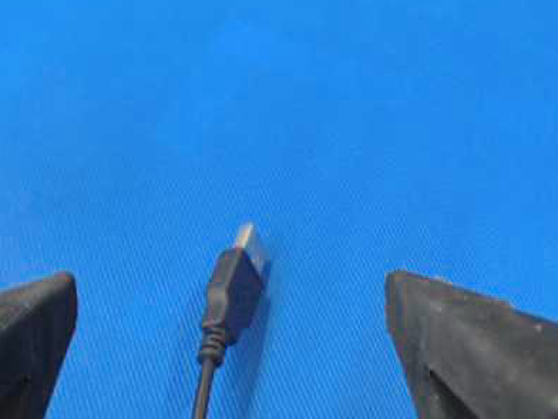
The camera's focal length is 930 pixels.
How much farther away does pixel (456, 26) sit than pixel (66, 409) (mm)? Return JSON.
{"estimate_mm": 115}

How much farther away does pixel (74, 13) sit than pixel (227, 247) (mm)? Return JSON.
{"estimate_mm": 61}

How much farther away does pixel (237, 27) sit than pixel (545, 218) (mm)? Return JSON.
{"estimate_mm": 46}

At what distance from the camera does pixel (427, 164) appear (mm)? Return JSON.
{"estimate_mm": 301}

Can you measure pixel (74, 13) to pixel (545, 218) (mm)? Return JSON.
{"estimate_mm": 178}

